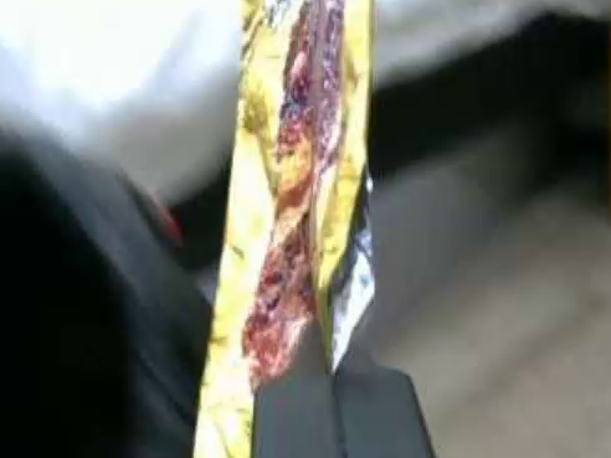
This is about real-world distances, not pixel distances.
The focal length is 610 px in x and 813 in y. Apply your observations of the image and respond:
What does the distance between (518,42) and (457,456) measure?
52.6 cm

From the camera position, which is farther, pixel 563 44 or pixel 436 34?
pixel 563 44

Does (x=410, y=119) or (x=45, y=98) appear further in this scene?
(x=410, y=119)

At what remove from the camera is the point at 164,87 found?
61.5cm

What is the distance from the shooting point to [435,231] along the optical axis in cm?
100.8

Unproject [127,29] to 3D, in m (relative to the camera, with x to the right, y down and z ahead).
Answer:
(-0.172, -0.143, 0.595)

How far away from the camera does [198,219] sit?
0.719 m

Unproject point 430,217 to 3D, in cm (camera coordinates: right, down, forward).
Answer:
(19.6, -1.2, 98.9)

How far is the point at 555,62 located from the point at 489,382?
1.569 ft

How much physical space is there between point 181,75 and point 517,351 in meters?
0.536

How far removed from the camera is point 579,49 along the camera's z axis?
3.594ft

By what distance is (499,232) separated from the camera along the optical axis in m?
1.179

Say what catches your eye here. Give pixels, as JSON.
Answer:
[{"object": "long strip", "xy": [304, 99]}]

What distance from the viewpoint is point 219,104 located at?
2.154ft

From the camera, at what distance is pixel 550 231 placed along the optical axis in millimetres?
1148

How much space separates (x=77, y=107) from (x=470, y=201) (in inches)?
28.20

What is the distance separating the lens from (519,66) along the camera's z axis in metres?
1.012
